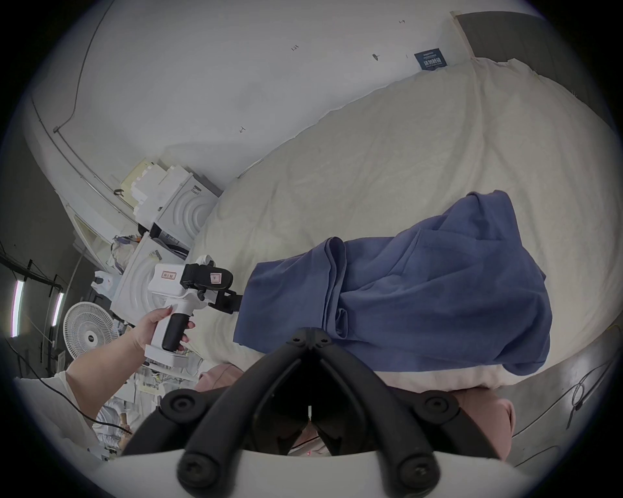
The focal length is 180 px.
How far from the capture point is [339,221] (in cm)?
31.8

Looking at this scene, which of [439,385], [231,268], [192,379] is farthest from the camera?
[192,379]

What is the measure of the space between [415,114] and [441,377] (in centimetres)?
54.5

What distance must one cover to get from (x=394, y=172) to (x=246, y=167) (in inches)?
52.48

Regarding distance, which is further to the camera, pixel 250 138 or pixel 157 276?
pixel 250 138

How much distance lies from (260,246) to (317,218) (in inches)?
6.76

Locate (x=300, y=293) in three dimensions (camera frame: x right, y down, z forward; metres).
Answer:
(-0.015, 0.059, 0.239)

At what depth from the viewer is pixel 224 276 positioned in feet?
0.797

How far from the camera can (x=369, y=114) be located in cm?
50.3

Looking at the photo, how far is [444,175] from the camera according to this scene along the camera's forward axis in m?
0.225

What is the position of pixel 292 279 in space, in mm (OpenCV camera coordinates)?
(-27, 42, 256)

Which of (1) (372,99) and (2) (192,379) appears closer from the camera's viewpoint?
(1) (372,99)

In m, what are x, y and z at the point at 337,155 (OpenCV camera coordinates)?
(0.070, -0.254, 0.453)

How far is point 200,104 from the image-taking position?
874 mm

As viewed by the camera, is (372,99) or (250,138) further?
(250,138)

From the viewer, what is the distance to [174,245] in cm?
110.8

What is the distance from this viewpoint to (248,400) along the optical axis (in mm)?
44

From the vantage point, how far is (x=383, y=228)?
0.840 ft

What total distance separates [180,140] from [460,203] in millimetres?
1794

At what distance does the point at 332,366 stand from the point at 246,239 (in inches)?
19.56

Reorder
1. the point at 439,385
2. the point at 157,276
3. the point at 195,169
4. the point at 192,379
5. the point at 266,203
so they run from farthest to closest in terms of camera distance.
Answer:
the point at 195,169, the point at 192,379, the point at 266,203, the point at 157,276, the point at 439,385

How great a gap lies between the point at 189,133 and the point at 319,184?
1403 millimetres

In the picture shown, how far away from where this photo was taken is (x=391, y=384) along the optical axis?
0.148m
